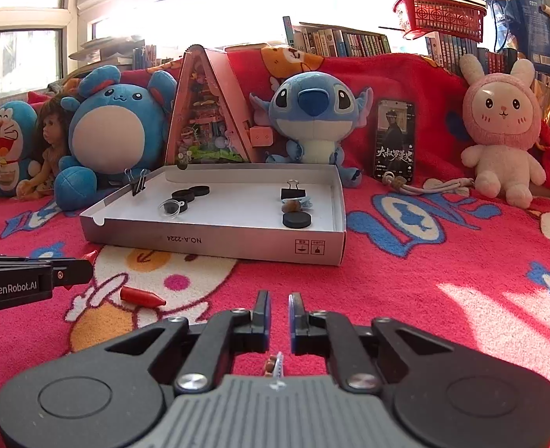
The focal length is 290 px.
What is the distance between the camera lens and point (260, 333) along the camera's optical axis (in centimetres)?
8.9

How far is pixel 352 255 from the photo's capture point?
0.927ft

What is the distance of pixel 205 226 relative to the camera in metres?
0.27

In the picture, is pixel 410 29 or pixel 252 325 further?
pixel 410 29

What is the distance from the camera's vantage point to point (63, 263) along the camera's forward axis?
14.4 centimetres

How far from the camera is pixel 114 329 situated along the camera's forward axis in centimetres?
19.0

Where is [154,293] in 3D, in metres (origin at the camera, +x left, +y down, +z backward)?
(0.104, 0.059, -0.232)

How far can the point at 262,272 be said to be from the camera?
261mm

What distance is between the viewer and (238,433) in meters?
0.04

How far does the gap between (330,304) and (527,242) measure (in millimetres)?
295

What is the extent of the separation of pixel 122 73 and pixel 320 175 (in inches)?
17.60

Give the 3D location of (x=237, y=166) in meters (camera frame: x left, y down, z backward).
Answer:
(0.062, -0.095, -0.477)

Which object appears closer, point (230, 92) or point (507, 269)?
point (507, 269)

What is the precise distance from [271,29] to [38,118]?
2.028ft

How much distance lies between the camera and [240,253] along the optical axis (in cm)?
27.5

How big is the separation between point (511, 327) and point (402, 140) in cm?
40.8

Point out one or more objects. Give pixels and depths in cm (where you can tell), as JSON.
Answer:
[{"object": "red blanket", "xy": [419, 291], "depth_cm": 22.3}, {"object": "small blue clip", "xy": [276, 366]}]
